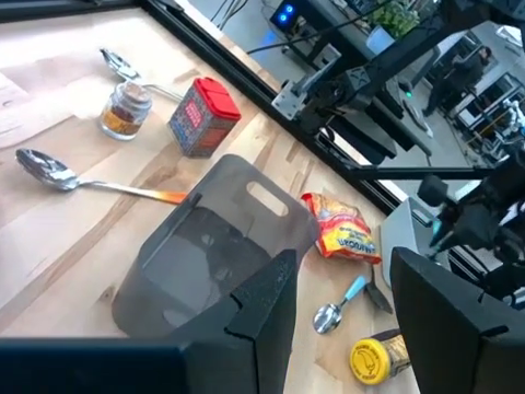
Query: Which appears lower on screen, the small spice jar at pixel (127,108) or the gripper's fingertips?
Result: the gripper's fingertips
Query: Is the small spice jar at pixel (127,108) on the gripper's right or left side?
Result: left
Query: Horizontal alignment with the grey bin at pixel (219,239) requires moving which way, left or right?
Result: left
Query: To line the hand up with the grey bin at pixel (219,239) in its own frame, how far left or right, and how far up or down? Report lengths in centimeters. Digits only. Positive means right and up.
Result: (-12.0, -12.6)
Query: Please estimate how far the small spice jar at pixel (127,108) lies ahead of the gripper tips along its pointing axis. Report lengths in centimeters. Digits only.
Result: 29.2
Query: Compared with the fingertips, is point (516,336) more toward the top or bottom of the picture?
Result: bottom
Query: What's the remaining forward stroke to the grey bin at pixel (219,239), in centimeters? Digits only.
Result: 27.1
